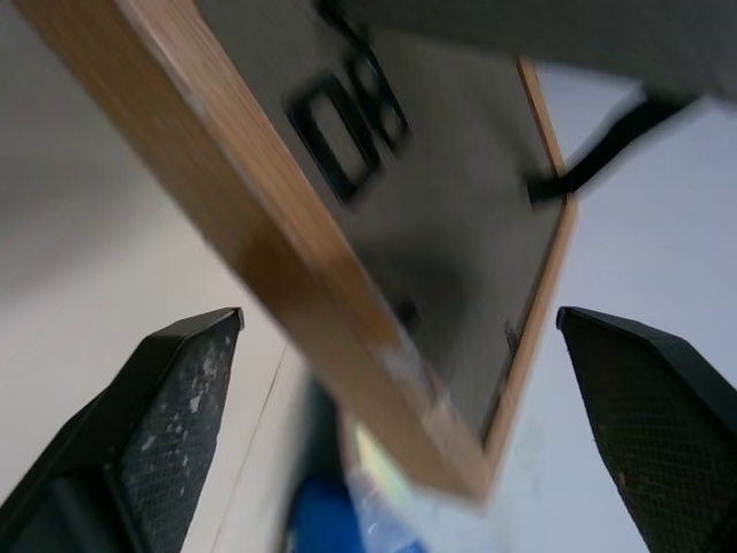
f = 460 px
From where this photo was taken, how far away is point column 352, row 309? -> 9.7 cm
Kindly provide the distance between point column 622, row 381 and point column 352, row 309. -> 5.2 cm
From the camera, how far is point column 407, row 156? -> 13.7 cm
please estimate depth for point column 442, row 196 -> 14.6 cm
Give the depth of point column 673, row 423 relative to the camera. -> 6.7 cm
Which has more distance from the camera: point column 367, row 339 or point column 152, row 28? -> point column 367, row 339
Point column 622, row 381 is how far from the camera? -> 8.0 cm
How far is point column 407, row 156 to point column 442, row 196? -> 1.8 cm
